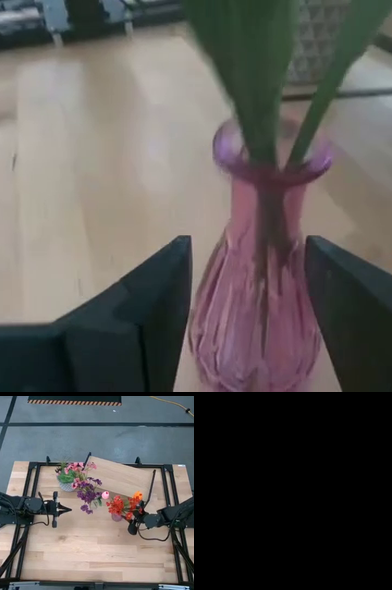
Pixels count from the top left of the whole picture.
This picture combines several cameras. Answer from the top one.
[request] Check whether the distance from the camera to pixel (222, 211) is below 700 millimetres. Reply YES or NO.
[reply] YES
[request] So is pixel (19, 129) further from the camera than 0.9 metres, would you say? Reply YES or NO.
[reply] NO
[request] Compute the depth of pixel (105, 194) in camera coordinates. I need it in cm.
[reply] Its depth is about 29.9 centimetres.
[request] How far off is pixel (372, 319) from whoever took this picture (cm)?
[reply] Depth: 6.7 centimetres.
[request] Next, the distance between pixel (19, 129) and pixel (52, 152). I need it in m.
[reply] It's about 0.065 metres.
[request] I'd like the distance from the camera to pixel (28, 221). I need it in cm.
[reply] It's roughly 28.2 centimetres from the lens.
